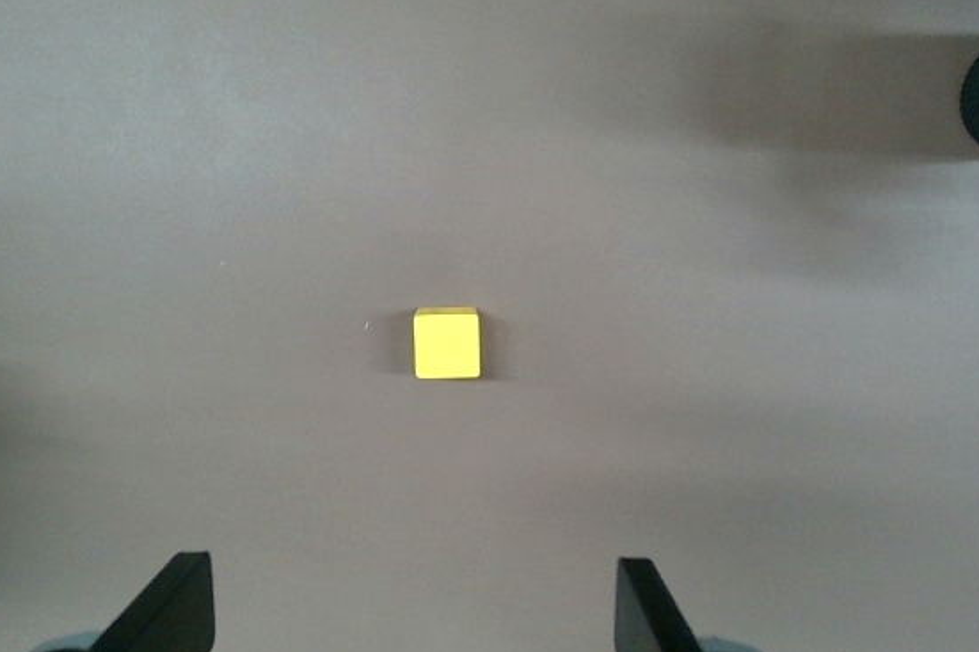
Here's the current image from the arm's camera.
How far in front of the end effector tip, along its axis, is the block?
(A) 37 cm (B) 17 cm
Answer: (A) 37 cm
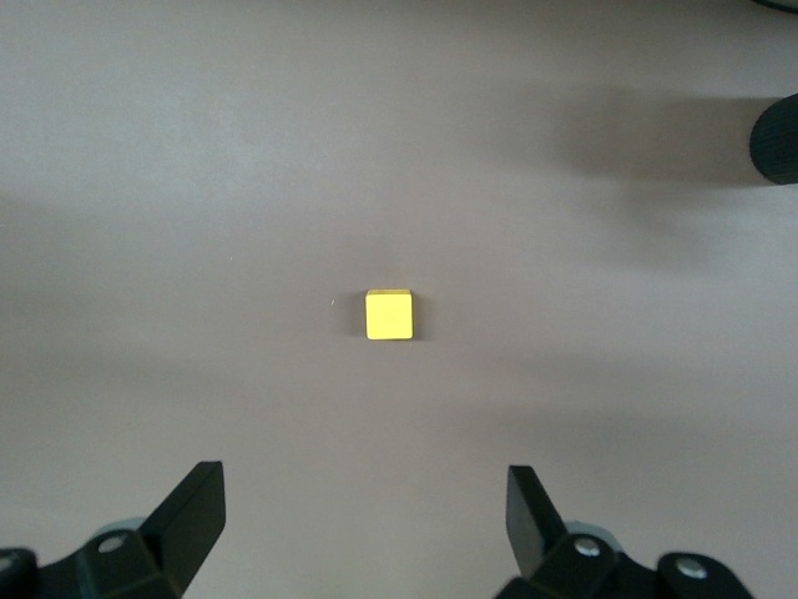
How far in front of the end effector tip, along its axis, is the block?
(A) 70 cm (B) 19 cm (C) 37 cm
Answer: (C) 37 cm
